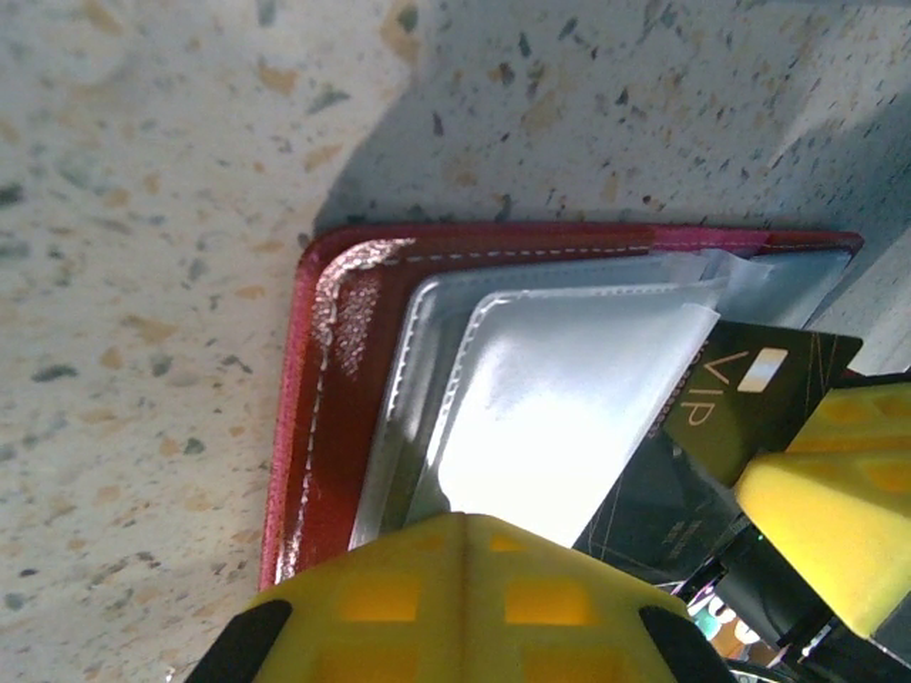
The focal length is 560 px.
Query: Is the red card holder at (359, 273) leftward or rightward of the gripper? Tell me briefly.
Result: The answer is left.
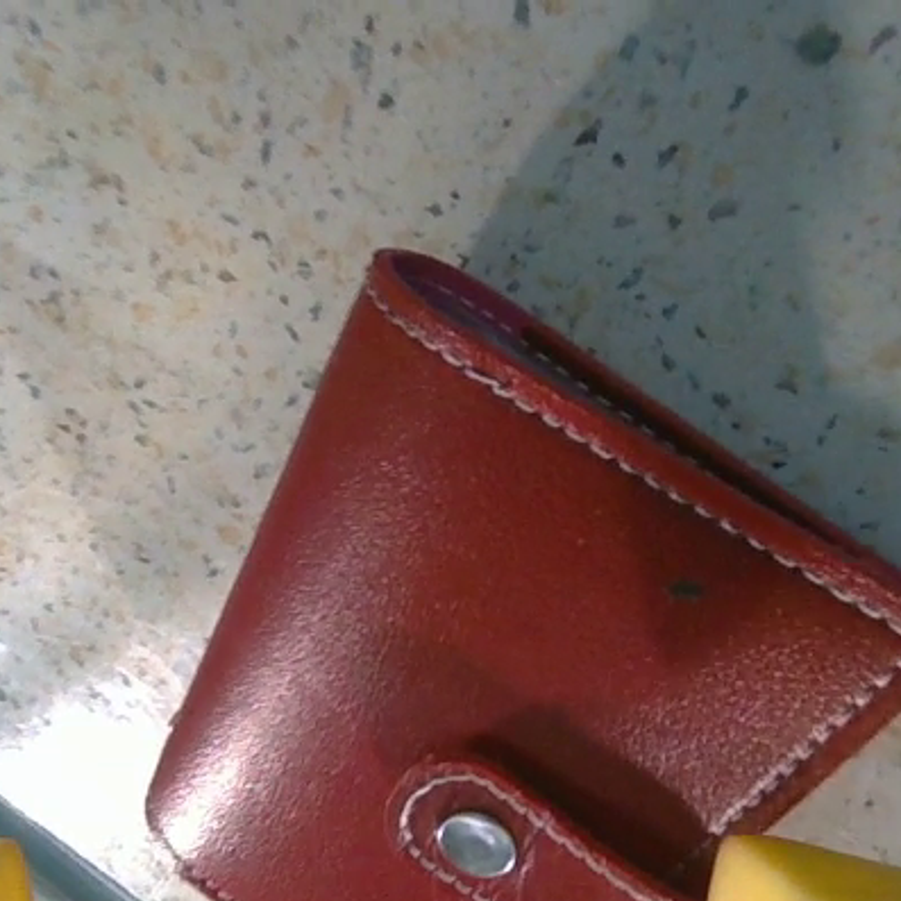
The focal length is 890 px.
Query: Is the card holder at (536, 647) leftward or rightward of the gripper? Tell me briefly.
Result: The answer is right.
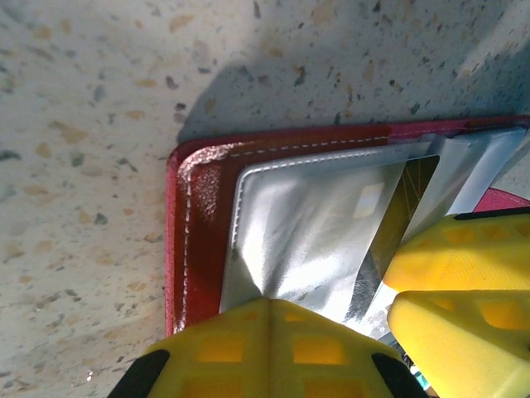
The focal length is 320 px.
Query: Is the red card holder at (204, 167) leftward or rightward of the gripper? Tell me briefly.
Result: The answer is left.
